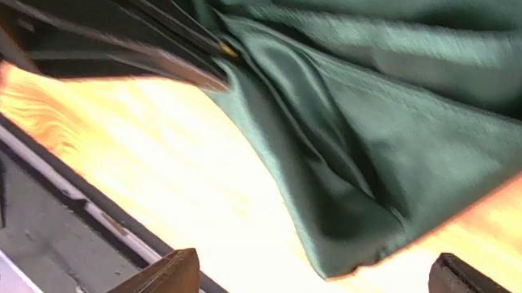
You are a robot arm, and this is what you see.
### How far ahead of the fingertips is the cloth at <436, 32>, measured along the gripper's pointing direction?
8 cm

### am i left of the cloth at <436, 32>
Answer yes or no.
yes

